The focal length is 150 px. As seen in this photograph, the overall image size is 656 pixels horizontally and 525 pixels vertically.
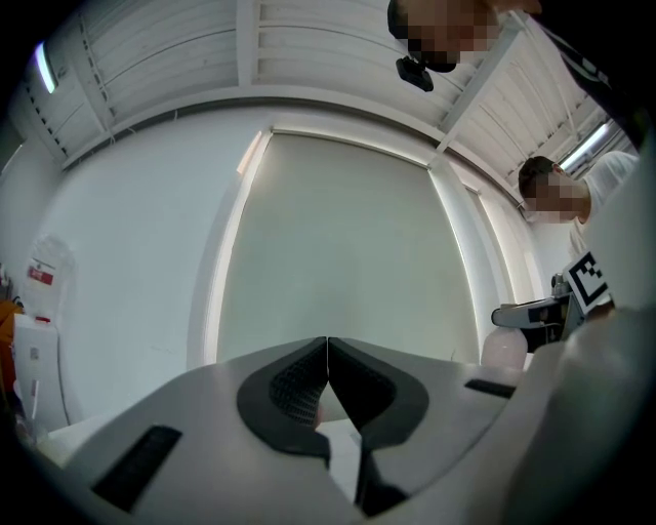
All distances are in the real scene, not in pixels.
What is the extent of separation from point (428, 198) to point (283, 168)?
1166 mm

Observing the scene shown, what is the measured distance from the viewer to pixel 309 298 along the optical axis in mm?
640

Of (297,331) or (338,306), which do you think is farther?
(338,306)

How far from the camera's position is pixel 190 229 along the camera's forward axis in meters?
0.48

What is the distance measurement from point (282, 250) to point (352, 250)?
339 millimetres

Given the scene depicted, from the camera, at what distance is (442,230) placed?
1007 mm

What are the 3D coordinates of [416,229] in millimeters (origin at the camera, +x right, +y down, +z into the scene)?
(595, -221, 937)

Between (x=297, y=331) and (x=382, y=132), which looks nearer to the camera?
(x=297, y=331)

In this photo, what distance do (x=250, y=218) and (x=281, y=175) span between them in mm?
363

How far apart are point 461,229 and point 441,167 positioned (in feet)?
2.24

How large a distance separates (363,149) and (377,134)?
7.05 inches

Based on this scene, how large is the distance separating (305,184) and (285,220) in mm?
303

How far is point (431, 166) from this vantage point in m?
1.27

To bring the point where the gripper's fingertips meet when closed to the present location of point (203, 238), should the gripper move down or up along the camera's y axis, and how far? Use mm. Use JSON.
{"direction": "up", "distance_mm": 142}

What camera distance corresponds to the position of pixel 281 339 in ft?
1.83

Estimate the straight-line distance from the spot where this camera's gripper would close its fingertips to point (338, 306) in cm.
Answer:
56.2

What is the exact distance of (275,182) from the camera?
837mm

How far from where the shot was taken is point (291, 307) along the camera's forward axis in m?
0.61

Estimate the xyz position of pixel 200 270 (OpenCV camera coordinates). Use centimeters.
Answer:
(-44.1, 2.8, 45.0)

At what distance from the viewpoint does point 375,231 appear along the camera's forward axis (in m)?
0.85

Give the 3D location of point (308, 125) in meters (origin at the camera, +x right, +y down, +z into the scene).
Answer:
(-0.157, -1.113, 1.013)

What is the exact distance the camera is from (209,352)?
1.497 ft

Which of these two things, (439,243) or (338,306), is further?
(439,243)

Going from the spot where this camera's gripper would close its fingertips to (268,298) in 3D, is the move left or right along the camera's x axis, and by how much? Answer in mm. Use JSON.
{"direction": "left", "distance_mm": 252}

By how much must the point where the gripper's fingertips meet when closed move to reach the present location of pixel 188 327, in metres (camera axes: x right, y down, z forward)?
(-0.448, 0.153, 0.260)

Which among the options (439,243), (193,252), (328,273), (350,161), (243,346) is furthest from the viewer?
(350,161)

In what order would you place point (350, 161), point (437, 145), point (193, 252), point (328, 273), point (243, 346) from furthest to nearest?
point (437, 145), point (350, 161), point (328, 273), point (243, 346), point (193, 252)
